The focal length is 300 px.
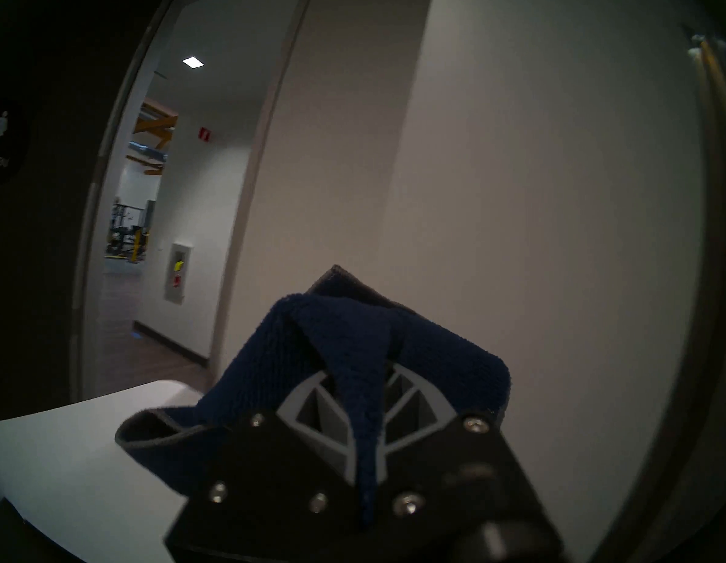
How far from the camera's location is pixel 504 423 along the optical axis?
0.774 feet

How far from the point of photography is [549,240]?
23.0 cm

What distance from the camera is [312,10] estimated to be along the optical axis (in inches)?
26.05

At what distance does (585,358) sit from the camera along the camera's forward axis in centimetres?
21.6

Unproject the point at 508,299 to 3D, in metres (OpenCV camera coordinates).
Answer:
(0.122, 0.015, 0.240)

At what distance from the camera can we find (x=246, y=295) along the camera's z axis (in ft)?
2.256

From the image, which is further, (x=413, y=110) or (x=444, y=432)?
(x=413, y=110)

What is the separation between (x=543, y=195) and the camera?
0.763 feet

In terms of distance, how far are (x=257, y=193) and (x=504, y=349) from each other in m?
0.635

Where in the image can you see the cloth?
(316, 350)

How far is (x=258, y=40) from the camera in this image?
1769 mm

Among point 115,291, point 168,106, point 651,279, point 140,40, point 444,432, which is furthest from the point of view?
point 115,291

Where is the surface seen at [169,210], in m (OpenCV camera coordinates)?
(-2.081, -0.758, 2.991)

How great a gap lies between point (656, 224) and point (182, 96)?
3.752 m

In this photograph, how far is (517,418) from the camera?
233mm

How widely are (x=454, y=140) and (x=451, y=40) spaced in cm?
11.4

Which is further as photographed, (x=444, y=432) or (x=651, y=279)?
(x=651, y=279)

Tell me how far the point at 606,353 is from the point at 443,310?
0.136 metres
